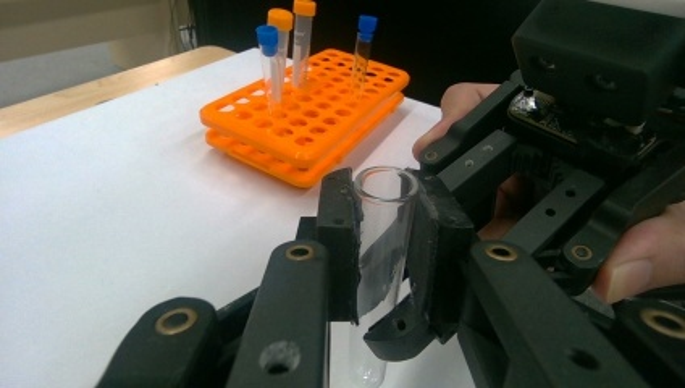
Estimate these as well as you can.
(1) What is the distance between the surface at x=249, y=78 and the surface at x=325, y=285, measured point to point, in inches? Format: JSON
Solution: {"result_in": 18.8}
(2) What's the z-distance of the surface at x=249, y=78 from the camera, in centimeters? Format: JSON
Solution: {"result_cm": 48.9}
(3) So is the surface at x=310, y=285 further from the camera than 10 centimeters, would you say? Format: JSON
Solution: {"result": false}
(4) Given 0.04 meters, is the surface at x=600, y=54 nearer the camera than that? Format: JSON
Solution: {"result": false}
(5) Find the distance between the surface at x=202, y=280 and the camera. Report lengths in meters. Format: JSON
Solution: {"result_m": 0.238}
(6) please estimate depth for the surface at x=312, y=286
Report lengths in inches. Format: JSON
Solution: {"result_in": 2.5}
